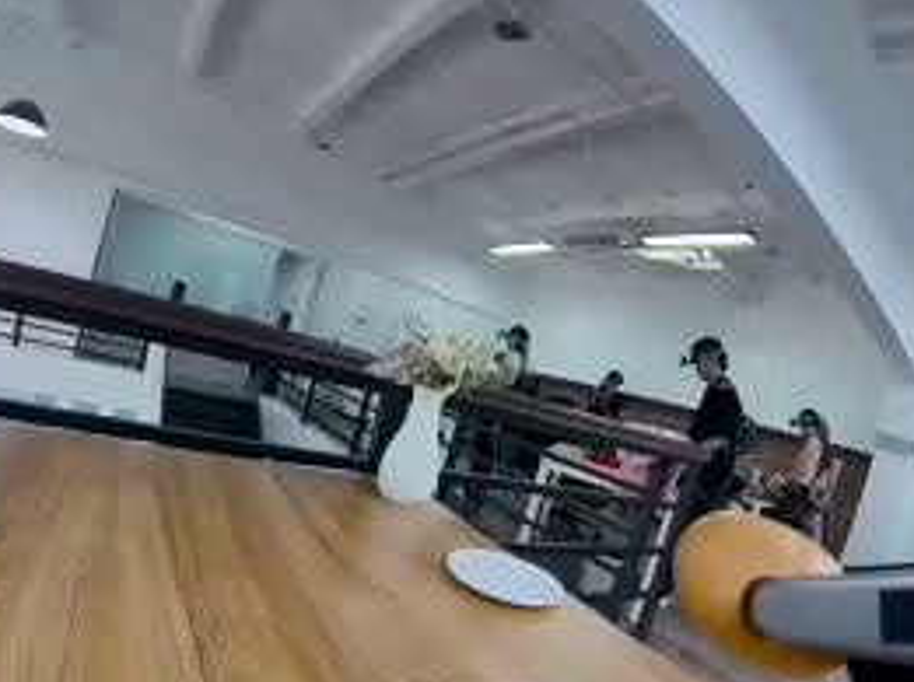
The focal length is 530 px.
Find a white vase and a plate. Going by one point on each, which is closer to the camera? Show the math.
White vase: pixel (411, 459), depth ≈ 87.8 cm
Plate: pixel (499, 578), depth ≈ 64.6 cm
Comparison: 64.6 < 87.8
Closer: plate
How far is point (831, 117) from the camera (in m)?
1.955
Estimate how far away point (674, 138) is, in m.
3.661
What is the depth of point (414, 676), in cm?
40.0
